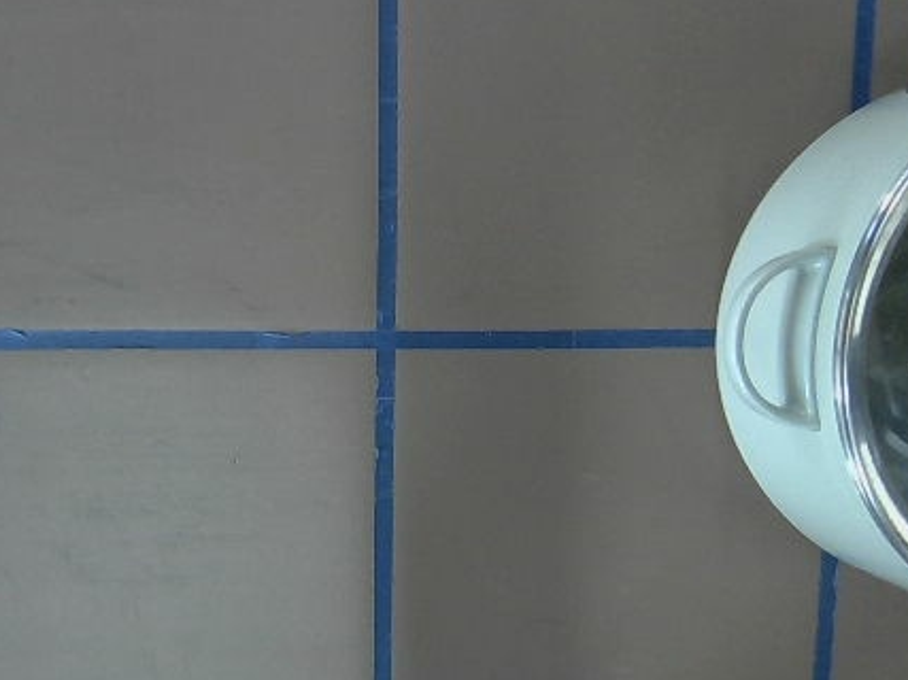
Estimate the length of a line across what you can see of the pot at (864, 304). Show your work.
True size ~ 21.2 cm
Opposite edges: (862, 109), (862, 568)
Size in the image = 568 - 109 = 459 px
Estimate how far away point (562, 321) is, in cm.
51.5
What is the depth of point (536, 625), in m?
0.53
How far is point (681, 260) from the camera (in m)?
0.51
